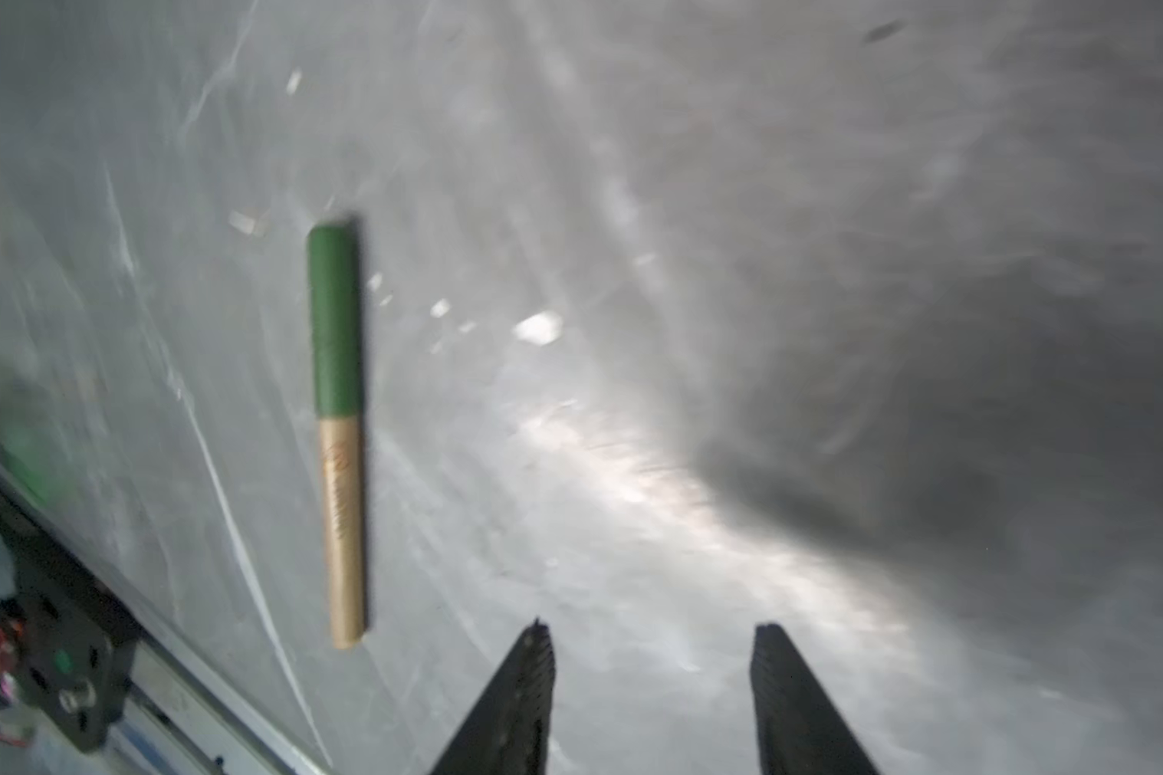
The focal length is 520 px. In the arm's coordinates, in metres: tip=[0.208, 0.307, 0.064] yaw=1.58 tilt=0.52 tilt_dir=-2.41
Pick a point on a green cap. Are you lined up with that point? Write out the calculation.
Green cap: pixel (330, 240)
Where the gripper would land: (708, 537)
Offset right in the picture ≈ -0.116 m
Offset up in the picture ≈ 0.079 m
Picture right, in the arm's axes = (cos(yaw), sin(yaw)) = (cos(1.58), sin(1.58)) = (-0.009, 1.000)
Picture up, in the arm's axes = (-sin(yaw), cos(yaw)) = (-1.000, -0.009)
Move = offset right × picture right + offset up × picture up = -0.116 × (-0.009, 1.000) + 0.079 × (-1.000, -0.009) = (-0.078, -0.117) m
Goal = tip + move = (0.208, 0.307) + (-0.078, -0.117) = (0.130, 0.190) m
Length of the move = √((-0.078)² + (-0.117)²) = 0.141 m
Lined up (within 0.02 m)? 0.141 ≥ 0.02, so no
